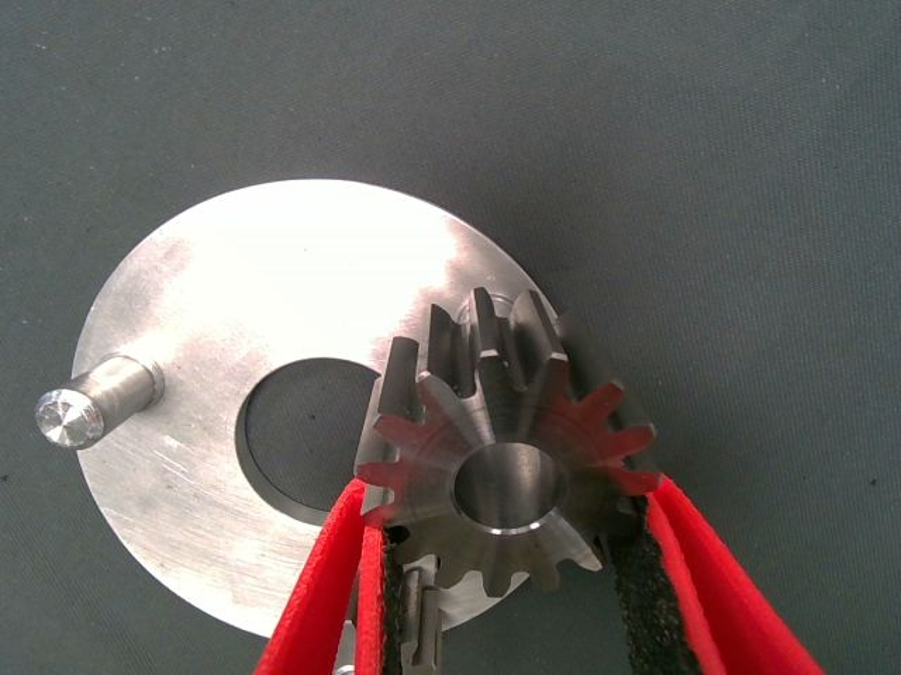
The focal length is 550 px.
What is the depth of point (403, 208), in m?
0.130
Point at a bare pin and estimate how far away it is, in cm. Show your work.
Position in the image: (97, 400)
Edge pixels: (44, 434), (157, 365)
Size in pixels = sqrt((157 - 44)^2 + (434 - 365)^2) = 132 px
Physical size ≈ 3.0 cm
Depth = focal length * physical size / size in pixels = 550 * 3.0 / 132 = 12.5 cm
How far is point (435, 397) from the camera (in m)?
0.069
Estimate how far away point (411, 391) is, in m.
0.077
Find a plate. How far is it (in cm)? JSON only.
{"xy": [280, 269], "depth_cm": 13.3}
